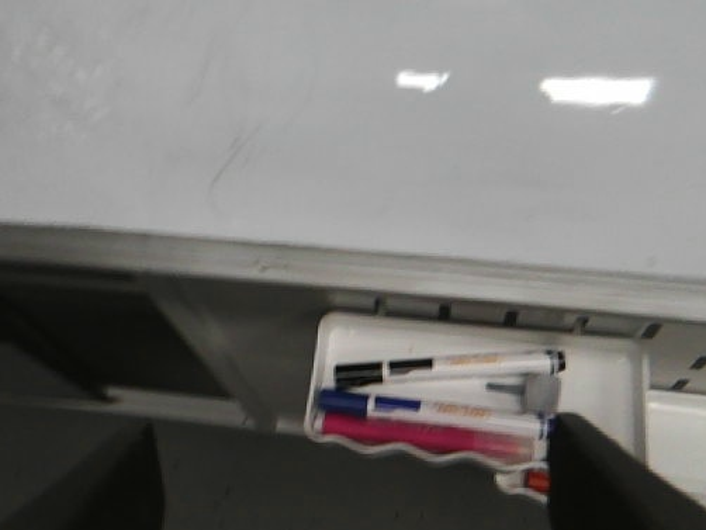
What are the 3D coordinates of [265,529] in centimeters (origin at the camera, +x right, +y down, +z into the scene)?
(-13.4, 40.4, 105.1)

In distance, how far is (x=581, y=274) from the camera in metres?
0.277

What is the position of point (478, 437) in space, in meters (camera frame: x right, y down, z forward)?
(0.075, 0.103, 0.408)

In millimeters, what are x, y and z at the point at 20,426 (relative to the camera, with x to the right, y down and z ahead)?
(-565, 275, 1175)

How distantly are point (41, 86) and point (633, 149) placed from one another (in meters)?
0.241

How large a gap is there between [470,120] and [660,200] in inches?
3.06

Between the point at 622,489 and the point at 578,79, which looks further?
the point at 578,79

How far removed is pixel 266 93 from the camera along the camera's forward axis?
0.911 ft

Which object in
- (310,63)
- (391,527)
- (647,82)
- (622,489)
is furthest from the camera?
(391,527)

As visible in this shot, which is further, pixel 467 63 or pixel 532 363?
pixel 532 363

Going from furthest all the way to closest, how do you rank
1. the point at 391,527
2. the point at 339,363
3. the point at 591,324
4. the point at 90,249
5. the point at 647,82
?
the point at 391,527 > the point at 339,363 > the point at 591,324 > the point at 90,249 > the point at 647,82

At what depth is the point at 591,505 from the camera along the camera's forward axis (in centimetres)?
9.7

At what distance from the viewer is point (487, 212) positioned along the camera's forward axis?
0.277m

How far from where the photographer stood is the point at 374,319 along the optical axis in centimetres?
43.5

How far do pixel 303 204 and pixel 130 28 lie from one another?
0.097 metres

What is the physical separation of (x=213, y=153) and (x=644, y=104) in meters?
0.169

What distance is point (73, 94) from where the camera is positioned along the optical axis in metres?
0.294

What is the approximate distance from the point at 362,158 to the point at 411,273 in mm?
52

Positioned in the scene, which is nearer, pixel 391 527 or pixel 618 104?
pixel 618 104

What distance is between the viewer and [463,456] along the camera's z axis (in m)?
0.406

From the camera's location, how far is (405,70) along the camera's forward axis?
264 millimetres

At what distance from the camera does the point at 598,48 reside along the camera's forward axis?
0.249m

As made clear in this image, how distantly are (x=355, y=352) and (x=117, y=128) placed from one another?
20.9cm
